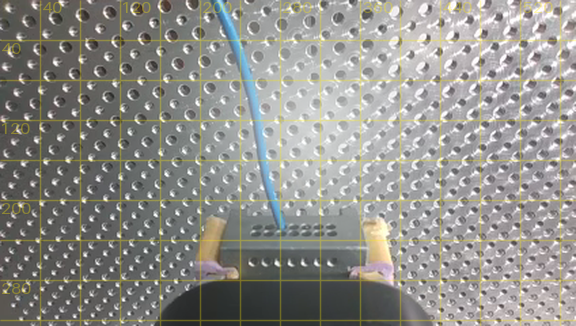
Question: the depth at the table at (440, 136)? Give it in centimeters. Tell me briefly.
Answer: 32.7 cm from the camera.

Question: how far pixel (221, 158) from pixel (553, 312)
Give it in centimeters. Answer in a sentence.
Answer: It's about 36.3 cm.

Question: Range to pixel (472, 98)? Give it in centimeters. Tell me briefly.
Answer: 31.2 cm from the camera.

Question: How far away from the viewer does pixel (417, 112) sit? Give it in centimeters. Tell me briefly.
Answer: About 31.8 cm from the camera.

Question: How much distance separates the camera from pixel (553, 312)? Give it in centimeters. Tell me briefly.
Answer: 41.2 cm from the camera.

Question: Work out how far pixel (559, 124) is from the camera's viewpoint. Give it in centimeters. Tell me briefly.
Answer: Looks like 32.0 cm.

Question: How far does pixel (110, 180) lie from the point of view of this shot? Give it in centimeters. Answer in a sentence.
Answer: The depth is 35.3 cm.

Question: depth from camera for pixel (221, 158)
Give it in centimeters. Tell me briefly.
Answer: Estimated at 34.4 cm.

